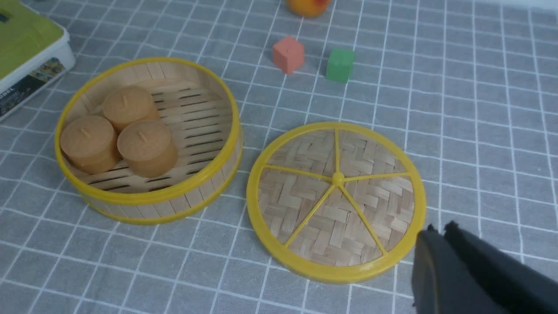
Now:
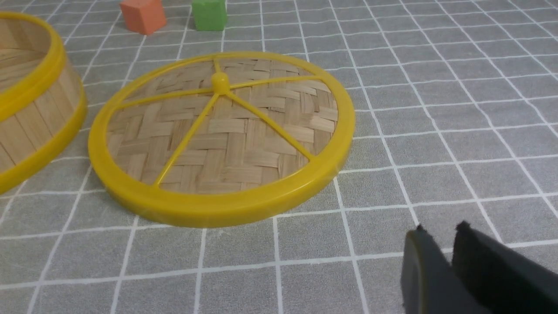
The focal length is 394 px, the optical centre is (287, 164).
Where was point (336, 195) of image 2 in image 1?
[393, 280]
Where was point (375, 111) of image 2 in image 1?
[442, 212]
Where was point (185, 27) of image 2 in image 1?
[317, 71]
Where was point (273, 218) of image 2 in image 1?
[350, 285]
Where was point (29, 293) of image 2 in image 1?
[212, 295]
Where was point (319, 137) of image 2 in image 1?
[394, 236]
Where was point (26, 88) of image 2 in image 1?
[219, 162]
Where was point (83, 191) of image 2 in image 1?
[240, 226]
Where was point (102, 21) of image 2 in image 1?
[253, 46]
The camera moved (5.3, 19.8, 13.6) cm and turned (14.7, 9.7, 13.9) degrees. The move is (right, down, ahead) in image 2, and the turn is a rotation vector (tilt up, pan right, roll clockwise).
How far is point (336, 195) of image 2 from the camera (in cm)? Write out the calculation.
Same point in image 1: (393, 280)
Lens distortion: small
Without the rotation = (393, 280) rotated by (-14.7, -9.7, -13.9) degrees = (371, 369)
Shift in y = 369 - 195 = 174 px
Pixels from centre = 369 - 164 = 205 px
Depth = (focal length · move down - pixels from centre · move ahead) / shift = (394 · 19.8 - 205 · 13.6) / 174 = (7801.2 - 2788) / 174 = 5013.2 / 174 = 28.8 cm
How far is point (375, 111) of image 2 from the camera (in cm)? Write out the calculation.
Same point in image 1: (442, 212)
Lens distortion: small
Without the rotation = (442, 212) rotated by (-14.7, -9.7, -13.9) degrees = (395, 282)
Shift in y = 282 - 111 = 171 px
Pixels from centre = 282 - 164 = 118 px
Depth = (focal length · move down - pixels from centre · move ahead) / shift = (394 · 19.8 - 118 · 13.6) / 171 = (7801.2 - 1604.8) / 171 = 6196.4 / 171 = 36.2 cm
